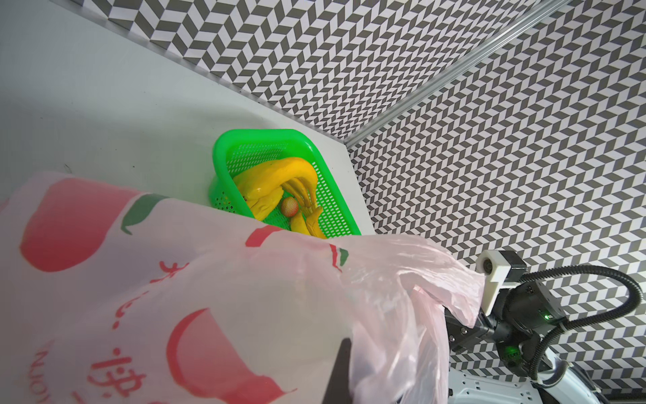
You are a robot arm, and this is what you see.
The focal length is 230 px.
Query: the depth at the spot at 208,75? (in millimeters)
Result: Roughly 477 millimeters.
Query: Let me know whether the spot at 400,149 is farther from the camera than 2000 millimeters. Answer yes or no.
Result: No
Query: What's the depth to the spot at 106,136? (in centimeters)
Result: About 28.9 centimeters.
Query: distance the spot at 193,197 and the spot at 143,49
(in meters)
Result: It comes to 0.248 meters.
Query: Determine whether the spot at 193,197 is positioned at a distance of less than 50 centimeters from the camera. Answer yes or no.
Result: Yes
